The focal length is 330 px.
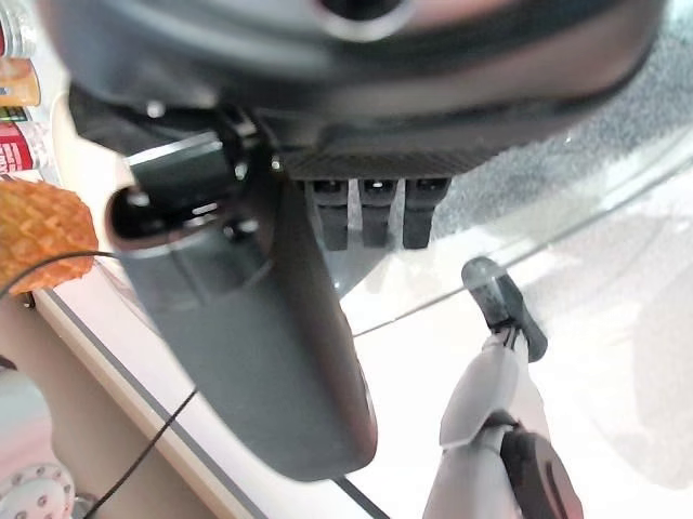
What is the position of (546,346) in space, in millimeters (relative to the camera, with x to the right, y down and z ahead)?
(350, 136, 569)

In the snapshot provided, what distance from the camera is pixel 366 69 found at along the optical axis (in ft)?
0.15

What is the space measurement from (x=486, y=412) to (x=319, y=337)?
0.28 metres

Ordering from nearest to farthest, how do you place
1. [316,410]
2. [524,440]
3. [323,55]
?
[323,55] → [316,410] → [524,440]

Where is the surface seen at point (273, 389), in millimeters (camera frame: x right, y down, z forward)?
(-14, 23, 63)

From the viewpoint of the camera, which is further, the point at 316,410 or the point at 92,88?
the point at 316,410

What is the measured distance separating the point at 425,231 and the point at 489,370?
0.30 metres

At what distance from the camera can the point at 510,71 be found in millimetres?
46

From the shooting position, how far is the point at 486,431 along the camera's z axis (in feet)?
0.89

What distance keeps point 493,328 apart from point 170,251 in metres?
0.63

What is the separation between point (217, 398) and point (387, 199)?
0.342 ft

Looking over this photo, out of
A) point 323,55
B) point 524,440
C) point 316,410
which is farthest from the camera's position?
point 524,440

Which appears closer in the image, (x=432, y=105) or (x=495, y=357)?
(x=432, y=105)

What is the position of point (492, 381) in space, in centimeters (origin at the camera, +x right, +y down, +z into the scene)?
(15.6, 12.1, 34.9)

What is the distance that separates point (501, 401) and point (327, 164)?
31.3cm

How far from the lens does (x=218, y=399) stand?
6.3 cm

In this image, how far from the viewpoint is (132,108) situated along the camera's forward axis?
4.8 centimetres

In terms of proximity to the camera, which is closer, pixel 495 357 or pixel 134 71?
pixel 134 71

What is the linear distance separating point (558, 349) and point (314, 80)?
65.6 cm

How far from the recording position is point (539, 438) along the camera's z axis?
26.7 cm

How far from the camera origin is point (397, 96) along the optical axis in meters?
0.05

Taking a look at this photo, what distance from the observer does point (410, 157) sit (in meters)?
0.07

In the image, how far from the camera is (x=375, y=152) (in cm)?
6.3
